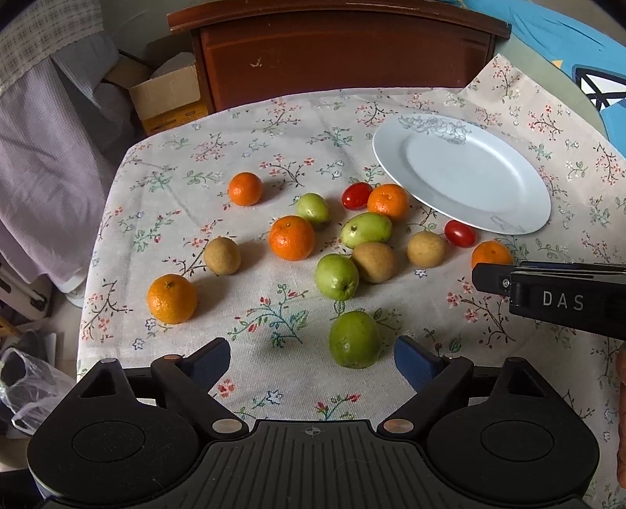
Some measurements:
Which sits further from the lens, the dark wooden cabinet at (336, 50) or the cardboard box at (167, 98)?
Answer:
the cardboard box
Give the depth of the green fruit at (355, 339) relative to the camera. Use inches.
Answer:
6.0 in
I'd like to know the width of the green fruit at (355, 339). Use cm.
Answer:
2.9 cm
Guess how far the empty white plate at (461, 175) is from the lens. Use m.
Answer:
0.262 m
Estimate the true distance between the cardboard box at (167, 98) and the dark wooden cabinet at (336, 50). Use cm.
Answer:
29.4 cm
